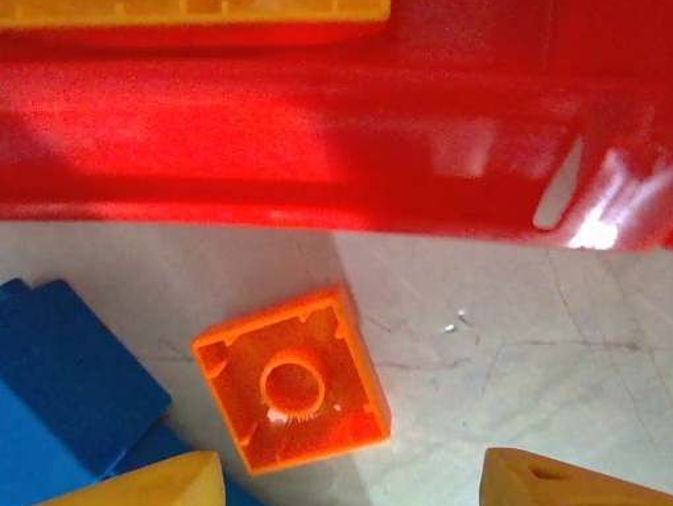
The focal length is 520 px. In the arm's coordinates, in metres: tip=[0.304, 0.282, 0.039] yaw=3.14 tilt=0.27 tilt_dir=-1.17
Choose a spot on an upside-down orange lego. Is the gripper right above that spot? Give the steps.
Upside-down orange lego: pixel (292, 397)
Going straight down, the gripper lands at: (355, 447)
Gap right in the image ≈ -0.013 m
Gap up in the image ≈ 0.009 m
Image right, in the arm's axes = (cos(yaw), sin(yaw)) = (cos(3.14), sin(3.14)) = (-1.000, 0.002)
Image up, in the arm's axes = (-sin(yaw), cos(yaw)) = (-0.002, -1.000)
Move = gap right × image right + gap up × image up = -0.013 × (-1.000, 0.002) + 0.009 × (-0.002, -1.000) = (0.013, -0.009) m
New position = tip + move = (0.304, 0.282) + (0.013, -0.009) = (0.317, 0.273) m
Distance to move = √(0.013² + (-0.009)²) = 0.016 m
Lined up (within 0.02 m)? 0.016 < 0.02, so yes
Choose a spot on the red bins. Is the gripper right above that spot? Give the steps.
Red bins: pixel (322, 151)
Going straight down, the gripper lands at: (355, 447)
Gap right in the image ≈ -0.001 m
Gap up in the image ≈ 0.056 m
Image right, in the arm's axes = (cos(yaw), sin(yaw)) = (cos(3.14), sin(3.14)) = (-1.000, 0.002)
Image up, in the arm's axes = (-sin(yaw), cos(yaw)) = (-0.002, -1.000)
Move = gap right × image right + gap up × image up = -0.001 × (-1.000, 0.002) + 0.056 × (-0.002, -1.000) = (0.001, -0.056) m
New position = tip + move = (0.304, 0.282) + (0.001, -0.056) = (0.305, 0.226) m
Distance to move = √(0.001² + (-0.056)²) = 0.056 m
Lined up (within 0.02 m)? 0.056 ≥ 0.02, so no
